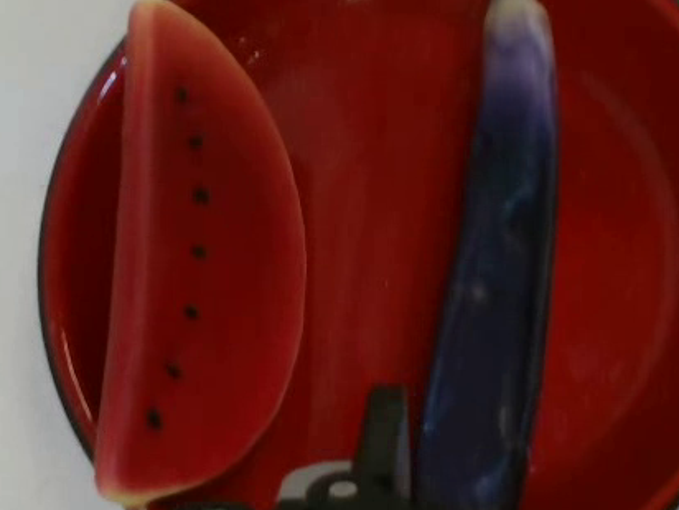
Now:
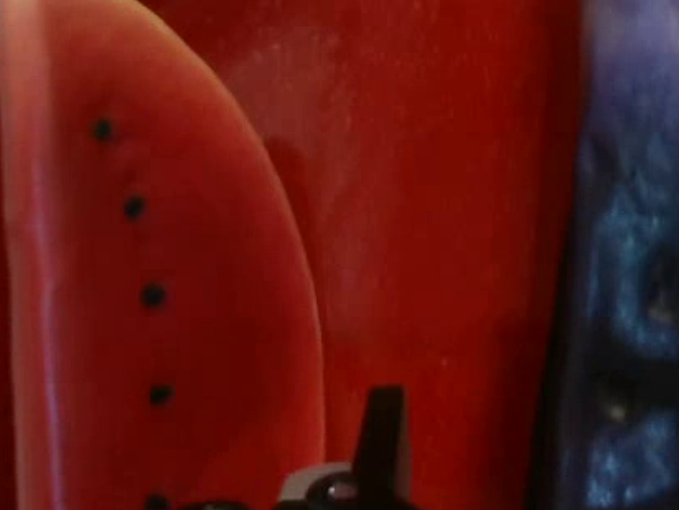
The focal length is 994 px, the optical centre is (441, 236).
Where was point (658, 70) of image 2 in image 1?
[524, 90]
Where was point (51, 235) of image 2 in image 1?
[147, 144]
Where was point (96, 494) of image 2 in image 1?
[156, 294]
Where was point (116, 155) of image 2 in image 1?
[187, 110]
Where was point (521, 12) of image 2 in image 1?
[456, 64]
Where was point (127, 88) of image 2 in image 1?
[198, 74]
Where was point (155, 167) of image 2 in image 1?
[209, 122]
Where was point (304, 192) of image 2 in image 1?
[304, 171]
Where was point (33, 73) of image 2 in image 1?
[147, 56]
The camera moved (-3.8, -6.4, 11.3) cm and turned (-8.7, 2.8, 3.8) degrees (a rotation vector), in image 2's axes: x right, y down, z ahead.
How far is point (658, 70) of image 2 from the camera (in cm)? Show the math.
In image 1: (524, 90)
Lens distortion: small
With the camera's turn undone = (524, 90) rotated by (8.7, -2.8, -3.8) degrees = (462, -72)
Shift in x = 462 − 658 = -196 px
Pixels from centre = 462 − 441 = 21 px
Depth = (focal length × move right − pixels from centre × move ahead) ÷ shift = (994 × (-3.8) − 21 × 11.3) ÷ (-196) = (-3777.2 − 237.3) ÷ (-196) = -4014.5 ÷ (-196) = 20.5 cm
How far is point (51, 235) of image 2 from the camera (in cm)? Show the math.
In image 1: (147, 144)
Lens distortion: small
With the camera's turn undone = (147, 144) rotated by (8.7, -2.8, -3.8) degrees = (74, 8)
Shift in y = 8 − 235 = -227 px
Pixels from centre = 8 − 236 = -228 px
Depth = (focal length × move down − pixels from centre × move ahead) ÷ shift = (994 × (-6.4) − (-228) × 11.3) ÷ (-227) = (-6361.6 − (-2576.4)) ÷ (-227) = -3785.2 ÷ (-227) = 16.7 cm
